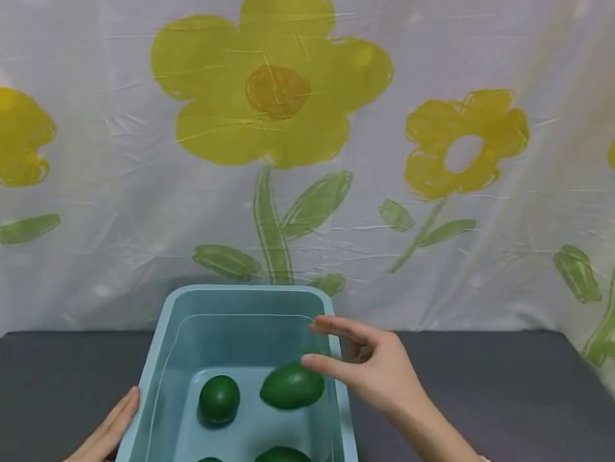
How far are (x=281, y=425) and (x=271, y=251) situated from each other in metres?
0.28

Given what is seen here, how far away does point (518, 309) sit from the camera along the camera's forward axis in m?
0.86

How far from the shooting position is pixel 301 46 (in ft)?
1.67

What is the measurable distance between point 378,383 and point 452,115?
1.233ft

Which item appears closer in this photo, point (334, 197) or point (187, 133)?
point (187, 133)

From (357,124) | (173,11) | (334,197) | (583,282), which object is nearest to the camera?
(173,11)

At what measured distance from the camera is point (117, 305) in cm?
76.8

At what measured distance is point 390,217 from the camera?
68.9 cm

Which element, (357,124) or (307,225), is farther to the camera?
(307,225)

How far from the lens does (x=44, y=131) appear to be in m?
0.55

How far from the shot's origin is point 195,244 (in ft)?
2.24

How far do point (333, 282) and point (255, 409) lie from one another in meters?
0.24

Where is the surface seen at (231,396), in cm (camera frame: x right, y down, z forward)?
(-10.8, 26.1, 66.5)

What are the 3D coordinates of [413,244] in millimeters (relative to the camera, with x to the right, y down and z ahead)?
(167, 24, 732)

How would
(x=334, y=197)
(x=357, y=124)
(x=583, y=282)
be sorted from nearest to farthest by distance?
(x=357, y=124) → (x=334, y=197) → (x=583, y=282)

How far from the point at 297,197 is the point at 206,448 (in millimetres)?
395

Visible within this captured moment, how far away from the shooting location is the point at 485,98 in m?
0.59

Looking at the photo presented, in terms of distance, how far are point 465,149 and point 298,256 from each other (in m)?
0.30

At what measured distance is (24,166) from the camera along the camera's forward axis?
22.77 inches

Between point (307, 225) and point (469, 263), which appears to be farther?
point (469, 263)

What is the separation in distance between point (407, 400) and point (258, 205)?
34.6 cm

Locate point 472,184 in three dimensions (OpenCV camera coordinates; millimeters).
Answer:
(240, -76, 680)

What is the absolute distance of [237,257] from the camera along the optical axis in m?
0.71
